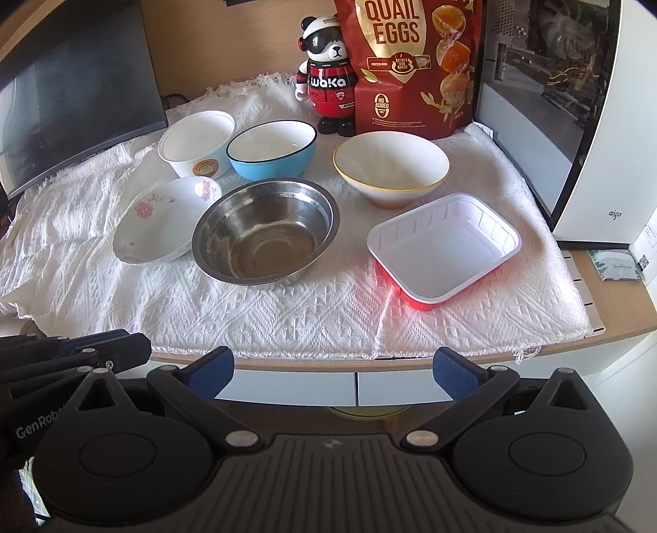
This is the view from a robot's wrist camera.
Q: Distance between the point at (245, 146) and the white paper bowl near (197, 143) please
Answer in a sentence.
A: The distance separating the point at (245, 146) and the white paper bowl near (197, 143) is roughly 125mm.
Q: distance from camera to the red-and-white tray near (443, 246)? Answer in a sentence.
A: The z-distance from the camera to the red-and-white tray near (443, 246) is 362mm.
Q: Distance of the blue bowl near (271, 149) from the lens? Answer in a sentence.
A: Looking through the camera, the blue bowl near (271, 149) is about 475mm away.
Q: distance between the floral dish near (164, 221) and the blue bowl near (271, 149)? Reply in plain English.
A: Straight-line distance, the floral dish near (164, 221) to the blue bowl near (271, 149): 212mm.
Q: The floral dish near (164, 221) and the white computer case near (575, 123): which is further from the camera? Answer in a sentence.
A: As for the floral dish near (164, 221) and the white computer case near (575, 123), the farther away is the floral dish.
